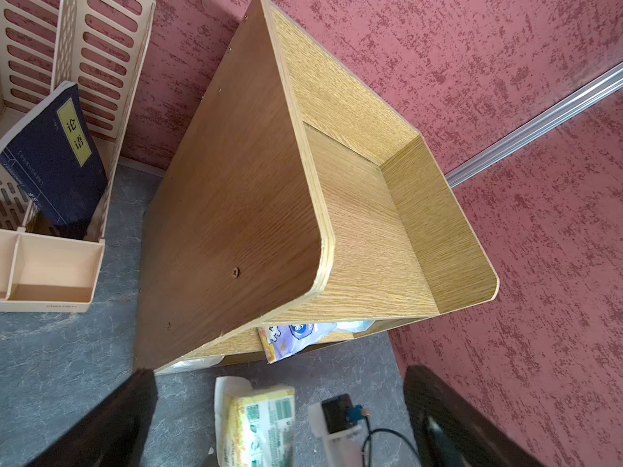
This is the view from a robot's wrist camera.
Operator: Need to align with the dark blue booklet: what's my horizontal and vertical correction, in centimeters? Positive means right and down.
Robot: [-28.3, -2.6]
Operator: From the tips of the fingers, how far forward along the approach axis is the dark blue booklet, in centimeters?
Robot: 26.2
